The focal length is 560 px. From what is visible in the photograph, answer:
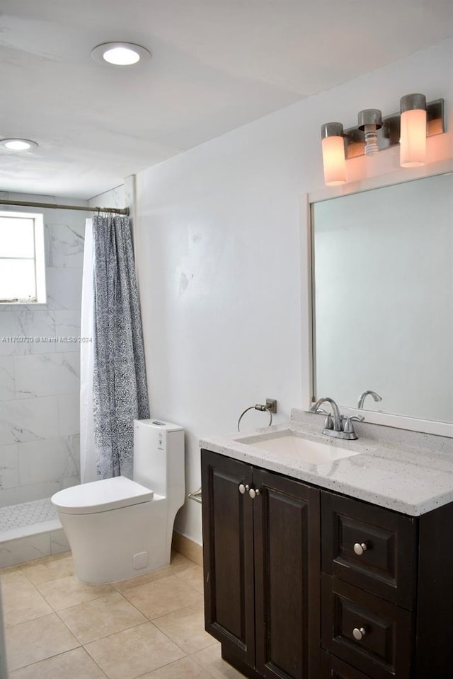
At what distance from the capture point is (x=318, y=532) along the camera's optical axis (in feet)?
5.74

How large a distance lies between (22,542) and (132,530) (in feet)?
2.58

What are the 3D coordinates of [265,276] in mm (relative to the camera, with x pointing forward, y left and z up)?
(2648, -186, 296)

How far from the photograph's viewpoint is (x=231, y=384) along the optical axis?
2.91 m

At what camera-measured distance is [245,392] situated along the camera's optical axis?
2.82 metres

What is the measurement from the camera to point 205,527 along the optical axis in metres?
2.28

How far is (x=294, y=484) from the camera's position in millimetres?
1826

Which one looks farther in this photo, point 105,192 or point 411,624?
point 105,192

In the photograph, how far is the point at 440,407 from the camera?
1936mm

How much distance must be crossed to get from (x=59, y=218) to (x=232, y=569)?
3057 millimetres

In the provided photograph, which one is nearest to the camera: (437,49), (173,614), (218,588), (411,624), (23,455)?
(411,624)

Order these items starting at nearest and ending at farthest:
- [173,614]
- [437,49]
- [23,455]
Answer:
[437,49] < [173,614] < [23,455]

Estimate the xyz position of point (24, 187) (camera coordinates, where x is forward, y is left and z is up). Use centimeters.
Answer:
(394, 142, 107)

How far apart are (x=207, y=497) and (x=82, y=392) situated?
1.66m

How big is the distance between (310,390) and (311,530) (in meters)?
0.77

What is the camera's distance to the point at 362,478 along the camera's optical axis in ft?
5.51

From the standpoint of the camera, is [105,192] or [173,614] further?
[105,192]

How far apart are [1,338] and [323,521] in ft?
9.96

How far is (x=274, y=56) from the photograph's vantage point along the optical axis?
196cm

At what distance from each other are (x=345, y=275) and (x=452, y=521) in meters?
1.05

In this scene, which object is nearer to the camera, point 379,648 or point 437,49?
point 379,648

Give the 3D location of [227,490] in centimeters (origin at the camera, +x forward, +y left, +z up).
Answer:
(213, 0, -58)

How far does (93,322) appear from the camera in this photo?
3547mm
